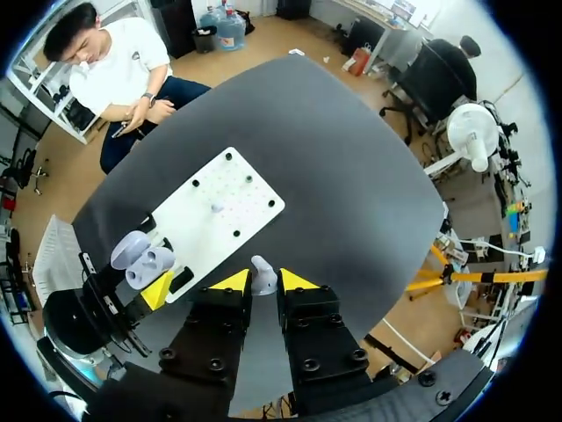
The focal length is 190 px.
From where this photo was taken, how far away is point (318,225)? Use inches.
Roughly 13.2 in
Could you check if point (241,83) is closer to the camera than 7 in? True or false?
False
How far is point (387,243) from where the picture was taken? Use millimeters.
Roughly 339 mm
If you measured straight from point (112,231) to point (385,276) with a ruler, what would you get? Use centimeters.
Roughly 60.9 cm
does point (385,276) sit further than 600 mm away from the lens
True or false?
False
